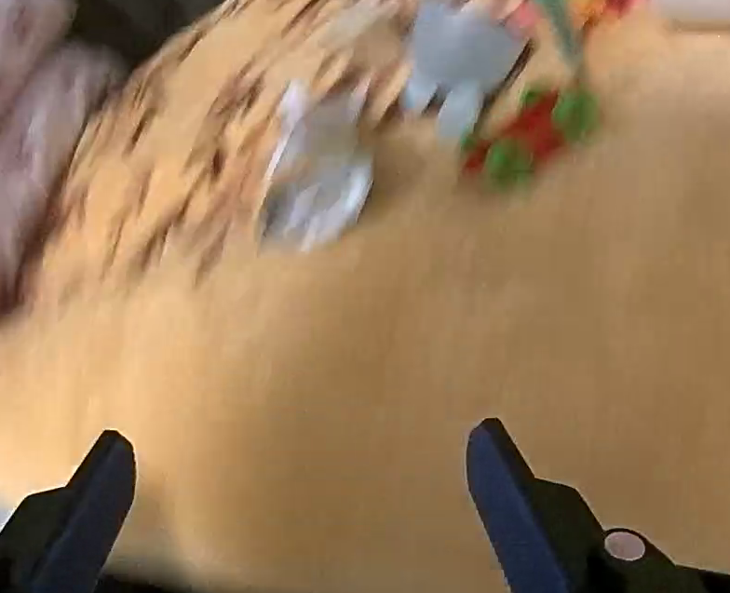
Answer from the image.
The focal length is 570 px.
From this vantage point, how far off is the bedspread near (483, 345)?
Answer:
0.179 m
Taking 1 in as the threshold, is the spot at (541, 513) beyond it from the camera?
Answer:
Yes
